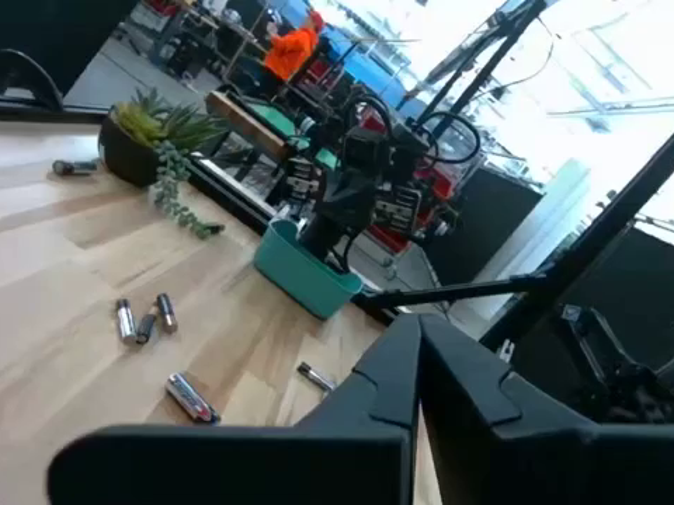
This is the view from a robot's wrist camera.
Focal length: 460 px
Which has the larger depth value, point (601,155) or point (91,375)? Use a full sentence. Between point (601,155) and point (91,375), the object deeper in the scene is point (601,155).
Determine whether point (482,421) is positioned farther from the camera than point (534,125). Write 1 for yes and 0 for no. 0
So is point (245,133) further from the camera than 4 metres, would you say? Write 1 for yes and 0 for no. 0
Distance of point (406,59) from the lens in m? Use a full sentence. The camera sees point (406,59) at a depth of 4.15 metres.
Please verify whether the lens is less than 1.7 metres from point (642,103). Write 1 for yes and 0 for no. 0
